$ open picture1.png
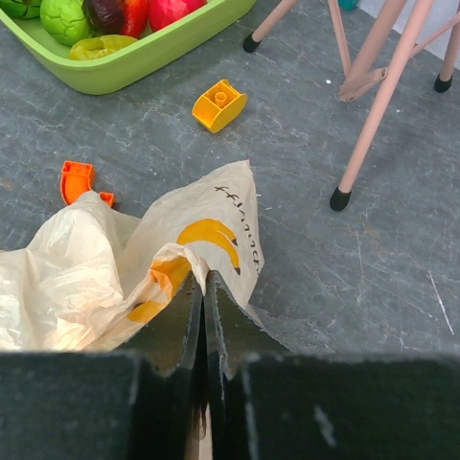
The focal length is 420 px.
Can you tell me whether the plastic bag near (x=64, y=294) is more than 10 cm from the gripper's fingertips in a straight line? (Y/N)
N.

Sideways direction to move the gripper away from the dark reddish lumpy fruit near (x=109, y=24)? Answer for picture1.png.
Right.

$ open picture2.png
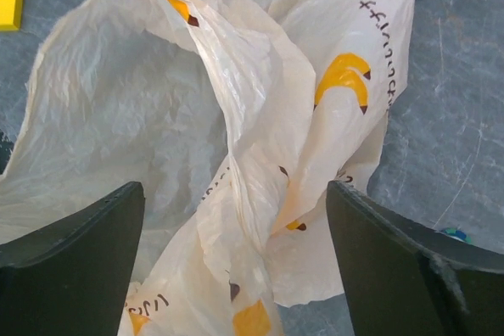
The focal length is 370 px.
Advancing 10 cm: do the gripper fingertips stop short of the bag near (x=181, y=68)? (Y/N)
Y.

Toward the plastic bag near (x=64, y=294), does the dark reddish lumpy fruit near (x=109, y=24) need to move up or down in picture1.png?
Down.

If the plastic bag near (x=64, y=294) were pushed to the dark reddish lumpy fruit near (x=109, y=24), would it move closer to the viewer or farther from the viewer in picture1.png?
Farther.

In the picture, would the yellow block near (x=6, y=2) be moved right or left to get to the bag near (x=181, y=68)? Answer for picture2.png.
Right.

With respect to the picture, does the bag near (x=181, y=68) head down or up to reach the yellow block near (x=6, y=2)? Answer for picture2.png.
Up.

